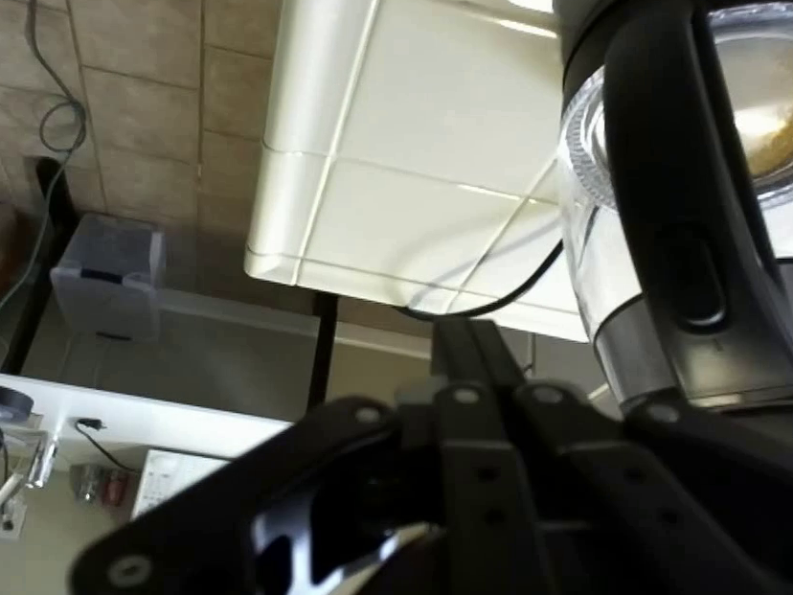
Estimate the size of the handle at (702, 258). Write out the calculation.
Physical span: about 15.0 cm
Edge pixels: (635, 16), (742, 400)
Apparent span = sqrt((742 - 635)^2 + (400 - 16)^2) = 399 px
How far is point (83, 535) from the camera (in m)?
2.348
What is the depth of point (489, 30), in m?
0.404
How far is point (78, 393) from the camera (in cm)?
177.4
